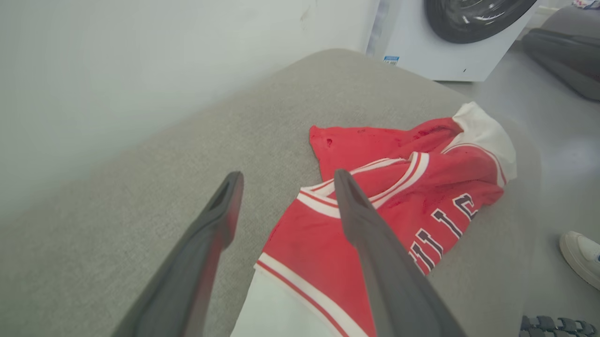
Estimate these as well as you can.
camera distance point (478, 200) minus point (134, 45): -127 mm
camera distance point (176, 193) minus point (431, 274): 37 mm
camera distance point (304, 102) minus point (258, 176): 112 mm
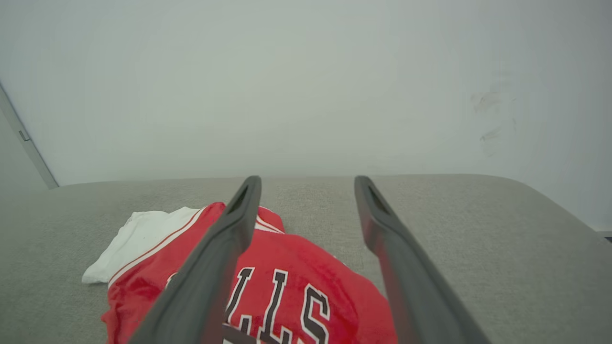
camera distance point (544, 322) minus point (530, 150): -367 mm
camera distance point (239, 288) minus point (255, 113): -410 mm
